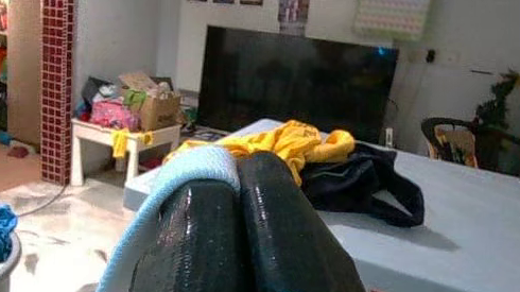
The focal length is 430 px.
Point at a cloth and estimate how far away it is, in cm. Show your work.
Pixel: (345, 187)
Edges: (304, 169), (423, 194)
Size in pixels = √((423 − 304)² + (194 − 169)²) = 122 px
Physical size ≈ 21.1 cm
Distance from the camera = focal length × physical size ÷ size in pixels = 430 × 21.1 ÷ 122 = 74.4 cm
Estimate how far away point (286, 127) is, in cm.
91.9
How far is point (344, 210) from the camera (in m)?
0.79
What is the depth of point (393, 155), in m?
0.99
